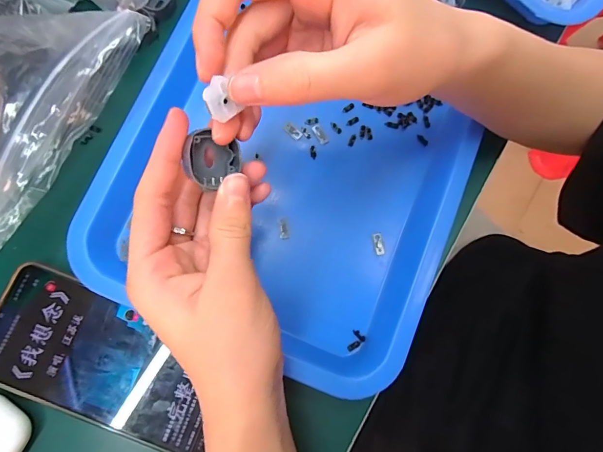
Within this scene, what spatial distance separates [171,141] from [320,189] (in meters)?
0.15

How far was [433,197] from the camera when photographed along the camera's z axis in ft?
0.99

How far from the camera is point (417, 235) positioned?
11.82 inches

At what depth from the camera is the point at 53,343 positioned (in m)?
0.24

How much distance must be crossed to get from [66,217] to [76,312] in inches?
2.83

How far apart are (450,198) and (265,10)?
7.81 inches

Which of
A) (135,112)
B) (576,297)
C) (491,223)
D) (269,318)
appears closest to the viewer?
(269,318)

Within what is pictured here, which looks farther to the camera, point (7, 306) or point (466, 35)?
point (7, 306)

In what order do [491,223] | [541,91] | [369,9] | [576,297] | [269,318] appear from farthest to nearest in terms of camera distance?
[491,223], [576,297], [541,91], [269,318], [369,9]

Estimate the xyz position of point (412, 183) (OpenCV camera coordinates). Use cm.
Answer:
(8.4, -3.2, 30.3)

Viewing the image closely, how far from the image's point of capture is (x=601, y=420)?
8.66 inches

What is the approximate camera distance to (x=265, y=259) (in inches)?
11.10

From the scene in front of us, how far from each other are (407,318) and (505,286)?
0.15 m

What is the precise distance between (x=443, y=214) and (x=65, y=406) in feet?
0.94

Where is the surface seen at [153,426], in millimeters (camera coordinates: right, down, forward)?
(-92, 124, 237)

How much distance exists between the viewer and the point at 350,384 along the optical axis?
23.9 centimetres

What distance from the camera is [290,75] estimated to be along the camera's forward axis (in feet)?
0.49

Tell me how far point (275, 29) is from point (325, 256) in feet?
0.55

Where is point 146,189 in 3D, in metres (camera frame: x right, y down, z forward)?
(-0.069, -0.016, 0.169)

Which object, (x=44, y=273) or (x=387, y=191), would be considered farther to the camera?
(x=387, y=191)

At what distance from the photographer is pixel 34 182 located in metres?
0.22

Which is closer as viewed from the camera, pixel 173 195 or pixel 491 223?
pixel 173 195

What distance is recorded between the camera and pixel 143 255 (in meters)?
0.17
